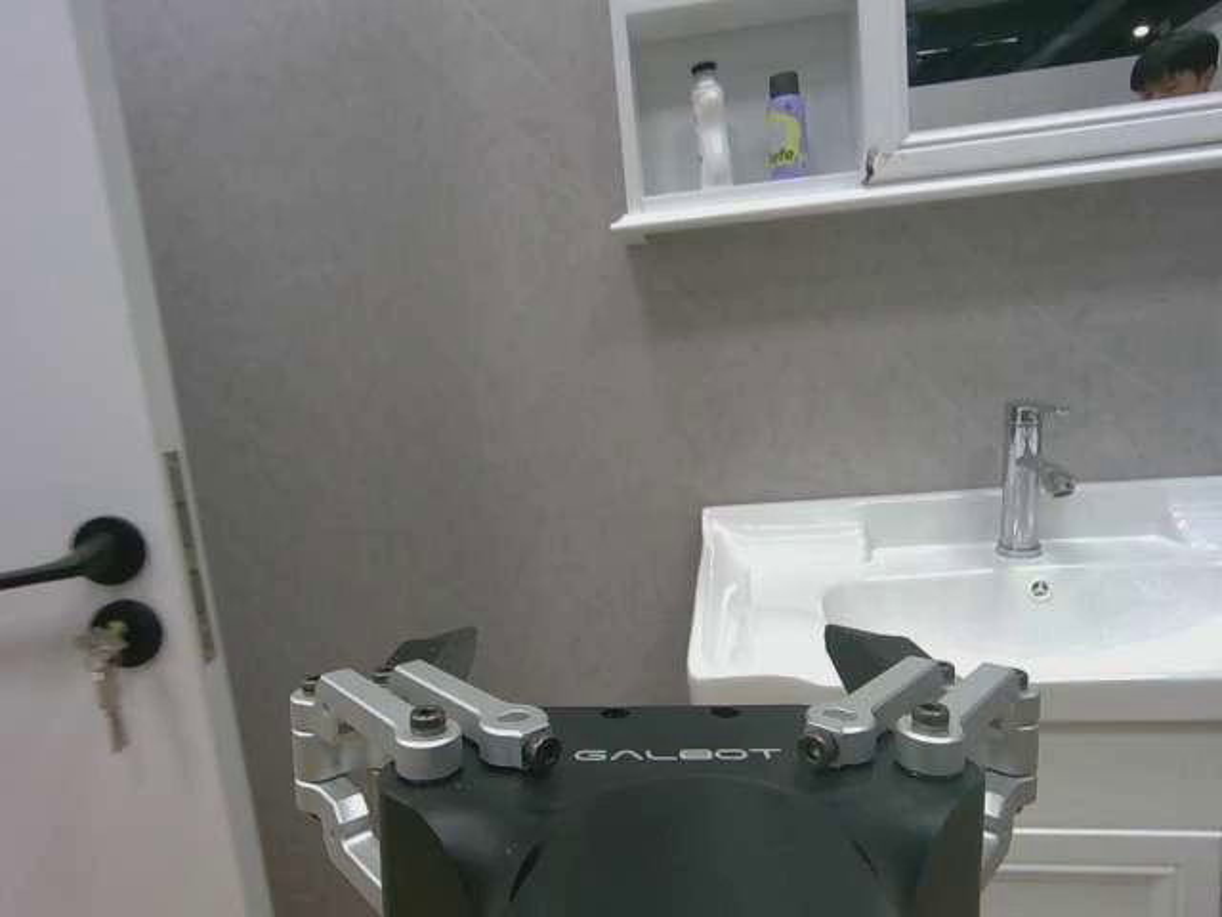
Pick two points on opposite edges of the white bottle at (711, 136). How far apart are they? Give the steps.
Physical size ≈ 14.0 cm
Opposite edges: (702, 61), (718, 185)
Size in the image = √((718 − 702)² + (185 − 61)²) = 125 px
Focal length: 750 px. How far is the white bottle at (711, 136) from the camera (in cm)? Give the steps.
Distance = focal length × physical size / size in the image = 750 × 14.0 / 125 = 84.0 cm
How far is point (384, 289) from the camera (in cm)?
98.9
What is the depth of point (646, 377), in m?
0.966
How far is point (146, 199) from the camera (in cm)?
100.9
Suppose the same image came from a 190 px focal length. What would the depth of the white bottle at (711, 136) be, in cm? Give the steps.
Distance = focal length × physical size / size in the image = 190 × 14.0 / 125 = 21.3 cm
